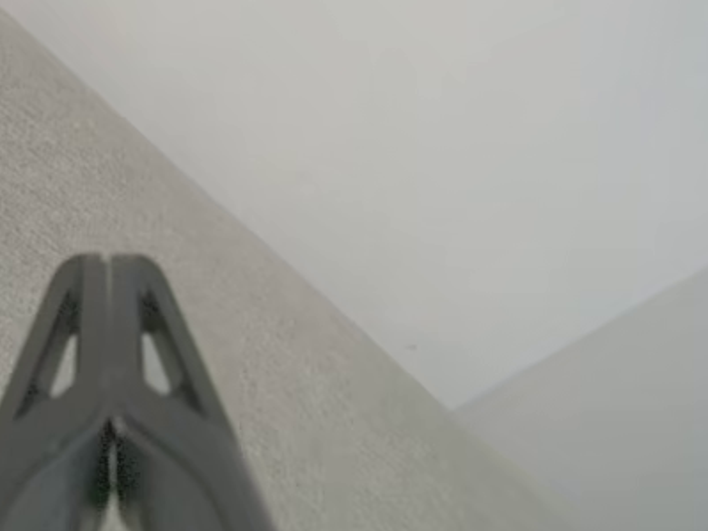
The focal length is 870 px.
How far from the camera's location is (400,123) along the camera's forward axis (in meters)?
0.719

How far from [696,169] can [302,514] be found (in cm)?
55.9

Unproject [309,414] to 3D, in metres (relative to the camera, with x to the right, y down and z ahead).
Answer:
(-0.021, 0.066, 0.416)

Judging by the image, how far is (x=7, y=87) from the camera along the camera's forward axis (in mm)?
358

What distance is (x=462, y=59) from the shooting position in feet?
2.261

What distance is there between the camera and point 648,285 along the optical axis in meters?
0.876

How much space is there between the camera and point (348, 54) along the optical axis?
0.669m

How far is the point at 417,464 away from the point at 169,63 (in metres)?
0.337

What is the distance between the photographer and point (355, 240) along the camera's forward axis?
2.586 ft

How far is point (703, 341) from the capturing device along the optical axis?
0.934 meters

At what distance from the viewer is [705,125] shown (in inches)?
30.29

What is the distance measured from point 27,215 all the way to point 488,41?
46.0cm

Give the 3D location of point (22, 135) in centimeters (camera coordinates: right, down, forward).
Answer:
(-13.6, -5.3, 34.2)

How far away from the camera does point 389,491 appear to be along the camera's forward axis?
1.457 ft

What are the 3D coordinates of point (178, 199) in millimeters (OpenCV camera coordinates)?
(-88, -33, 439)
